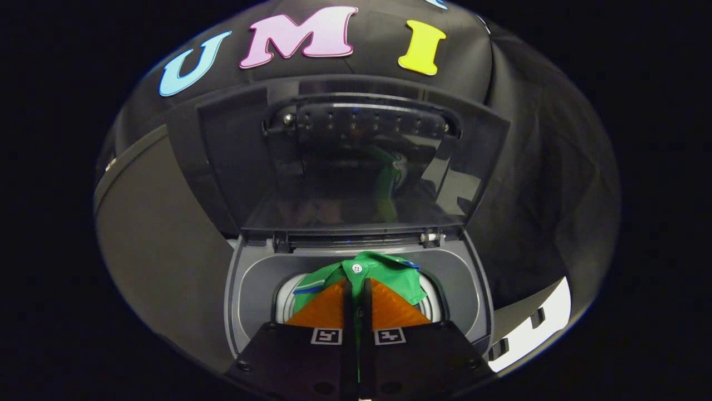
> distance from the raised lid at (356, 167) to the grey top-loading washing machine at (253, 278)? In centimeters, please.
About 22.0 centimeters.
> Give an estimate of the distance between the surface at (464, 146) and the surface at (248, 145). In centimeters, please.
About 25.1 centimeters.
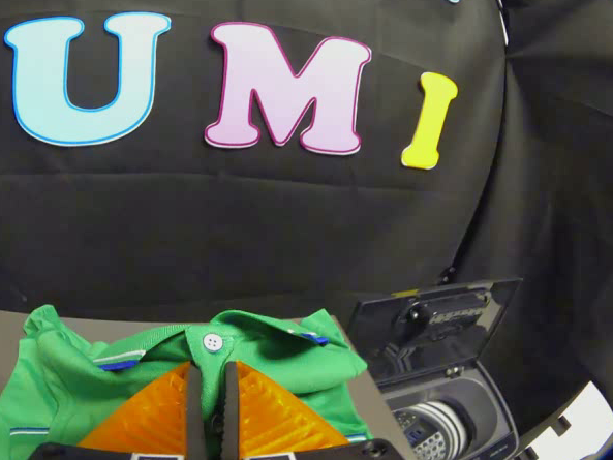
> distance from the drum at (438, 431) to the surface at (439, 247)? In centimeters, please.
About 65.1 centimeters.
> Give an estimate of the distance between the surface at (115, 186) and the surface at (202, 104). In centimeters, please.
About 25.6 centimeters.
